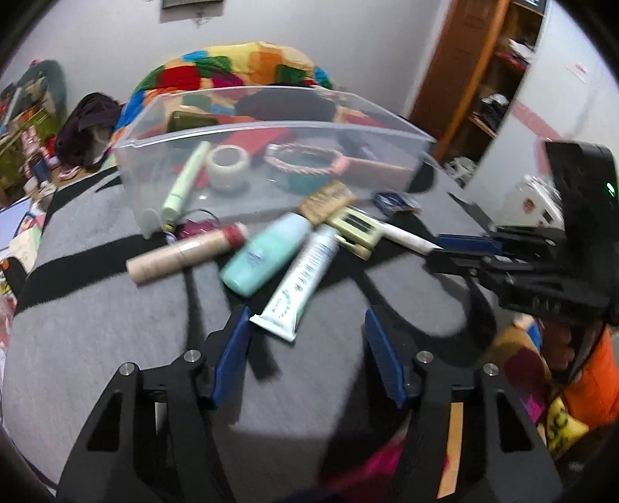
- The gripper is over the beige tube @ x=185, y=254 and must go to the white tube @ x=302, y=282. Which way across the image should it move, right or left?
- Right
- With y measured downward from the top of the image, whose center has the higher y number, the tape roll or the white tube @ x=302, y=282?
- The white tube
